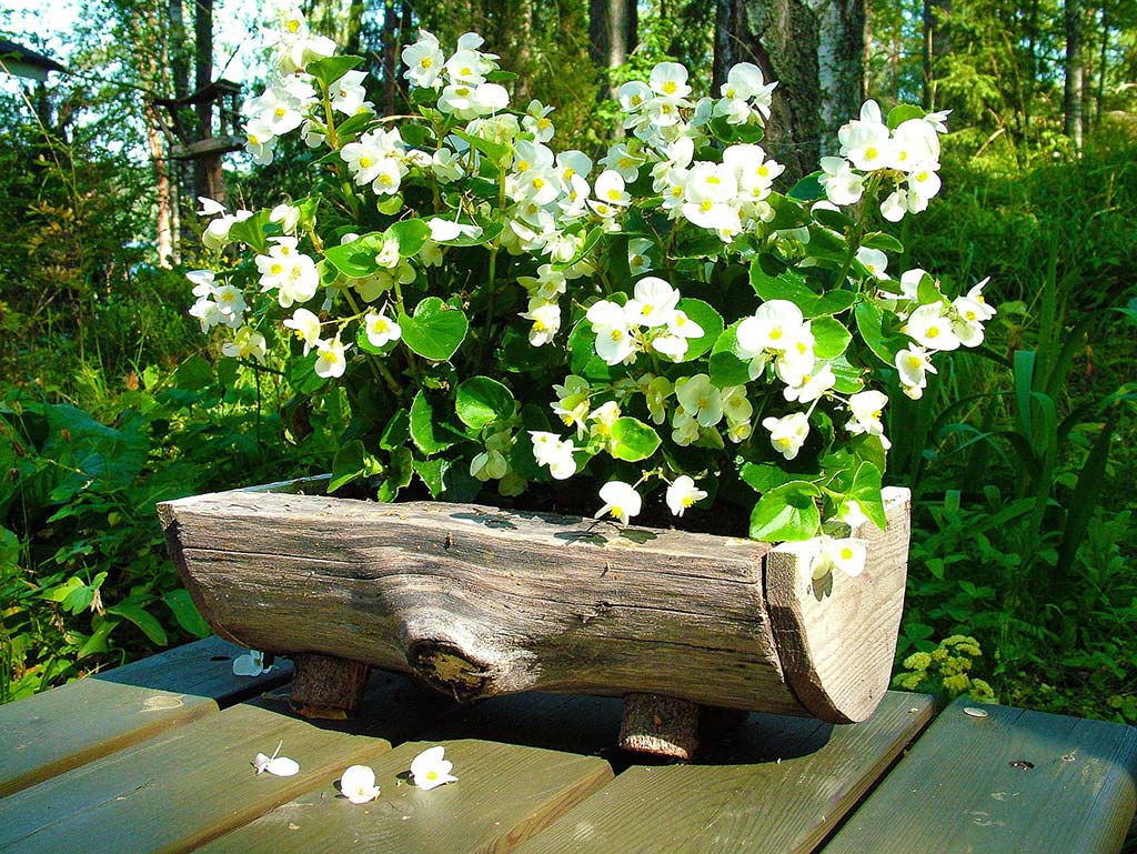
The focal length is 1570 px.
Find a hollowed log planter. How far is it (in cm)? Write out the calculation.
Pixel: (539, 604)
Edges: (181, 570), (892, 644)
Size in the image = sqrt((892 - 181)**2 + (644 - 570)**2) = 715 px
Physical size ~ 44.4 cm
Distance from the camera = focal length * physical size / size in the image = 1570 * 44.4 / 715 = 97.5 cm
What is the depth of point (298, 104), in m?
1.056
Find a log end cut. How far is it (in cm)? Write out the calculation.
Pixel: (843, 620)
Edges: (813, 713), (886, 490)
Size in the image = sqrt((886 - 813)**2 + (713 - 490)**2) = 235 px
Physical size ~ 14.1 cm
Distance from the camera = focal length * physical size / size in the image = 1570 * 14.1 / 235 = 94.2 cm
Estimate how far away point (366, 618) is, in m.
1.015
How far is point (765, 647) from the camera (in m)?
0.904
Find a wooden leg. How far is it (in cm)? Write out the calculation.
Pixel: (328, 685)
Edges: (292, 686), (366, 685)
Size in the image = sqrt((366 - 292)**2 + (686 - 685)**2) = 74 px
Physical size ~ 5.0 cm
Distance from the camera = focal length * physical size / size in the image = 1570 * 5.0 / 74 = 106.1 cm
